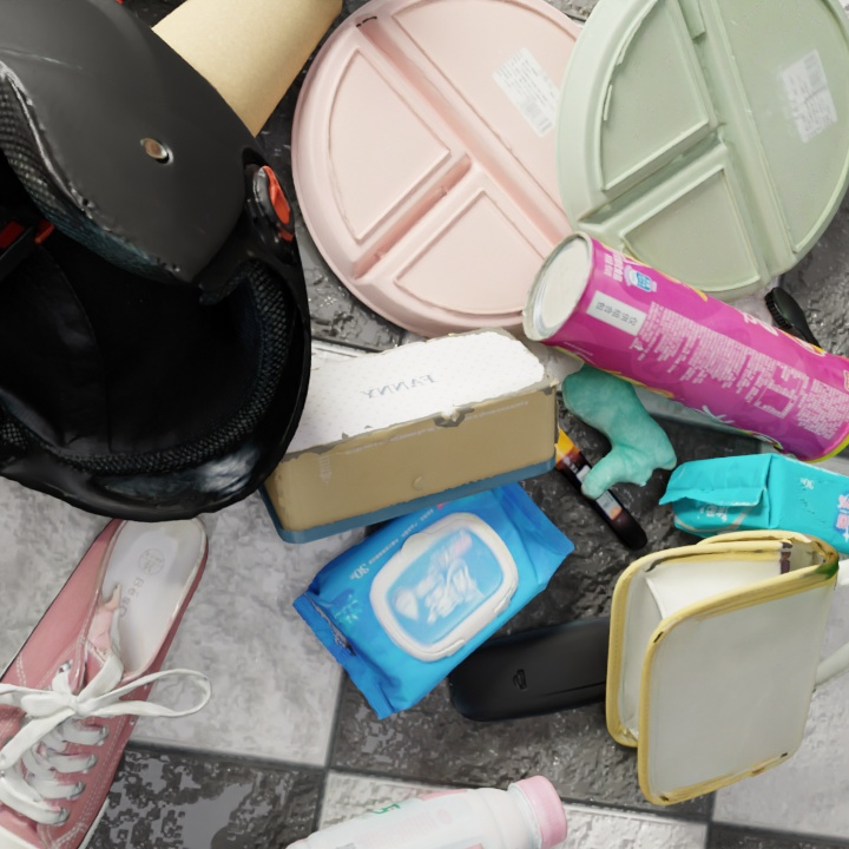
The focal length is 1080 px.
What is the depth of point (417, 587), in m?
0.610
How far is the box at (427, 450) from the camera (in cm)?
61.3
